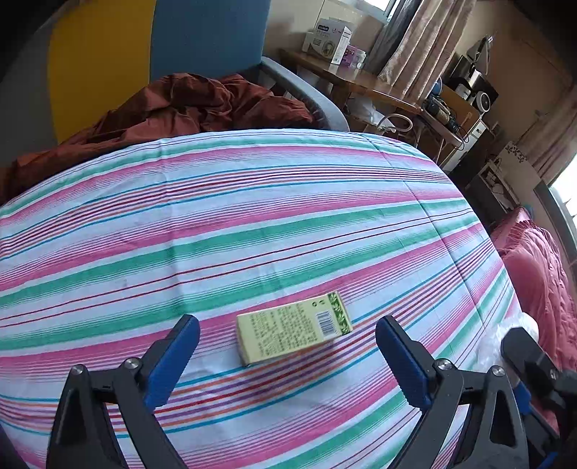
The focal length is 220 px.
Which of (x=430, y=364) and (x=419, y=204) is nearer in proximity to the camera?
(x=430, y=364)

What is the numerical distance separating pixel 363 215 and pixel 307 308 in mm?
144

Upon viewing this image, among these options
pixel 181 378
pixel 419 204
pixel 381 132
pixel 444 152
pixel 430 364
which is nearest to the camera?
pixel 430 364

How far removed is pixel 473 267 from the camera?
0.256 metres

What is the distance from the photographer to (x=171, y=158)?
0.672ft

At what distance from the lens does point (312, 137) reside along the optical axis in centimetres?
29.1

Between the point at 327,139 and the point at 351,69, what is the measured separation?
83.7 centimetres

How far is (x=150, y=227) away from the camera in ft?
0.533

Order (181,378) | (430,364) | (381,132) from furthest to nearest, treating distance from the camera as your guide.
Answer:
(381,132)
(181,378)
(430,364)

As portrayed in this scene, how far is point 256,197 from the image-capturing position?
8.10 inches

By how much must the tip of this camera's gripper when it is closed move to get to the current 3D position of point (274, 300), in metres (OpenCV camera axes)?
(-0.009, 0.001, 0.032)

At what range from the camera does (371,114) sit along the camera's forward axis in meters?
0.688

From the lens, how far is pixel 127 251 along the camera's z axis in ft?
0.479

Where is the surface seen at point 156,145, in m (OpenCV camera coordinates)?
(-0.158, -0.130, 0.212)

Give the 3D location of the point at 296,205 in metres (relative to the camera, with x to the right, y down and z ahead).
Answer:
(0.009, -0.046, 0.215)

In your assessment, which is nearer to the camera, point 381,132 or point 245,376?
point 245,376

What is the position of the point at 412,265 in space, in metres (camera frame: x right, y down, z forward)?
(0.137, 0.014, 0.215)

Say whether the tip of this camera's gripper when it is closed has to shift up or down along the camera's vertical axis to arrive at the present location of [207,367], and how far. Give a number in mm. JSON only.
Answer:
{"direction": "down", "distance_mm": 41}

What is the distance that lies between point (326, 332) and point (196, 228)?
0.130 meters

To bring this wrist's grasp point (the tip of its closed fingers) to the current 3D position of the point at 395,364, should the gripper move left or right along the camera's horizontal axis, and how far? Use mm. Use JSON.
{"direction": "right", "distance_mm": 52}

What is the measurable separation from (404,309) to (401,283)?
27 millimetres

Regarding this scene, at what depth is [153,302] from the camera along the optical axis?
13.6cm

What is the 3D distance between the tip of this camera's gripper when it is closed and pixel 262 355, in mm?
31

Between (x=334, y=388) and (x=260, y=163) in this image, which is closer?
(x=334, y=388)

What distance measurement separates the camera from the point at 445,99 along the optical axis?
1060 mm

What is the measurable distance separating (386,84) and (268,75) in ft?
2.541

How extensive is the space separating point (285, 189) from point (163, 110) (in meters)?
0.286
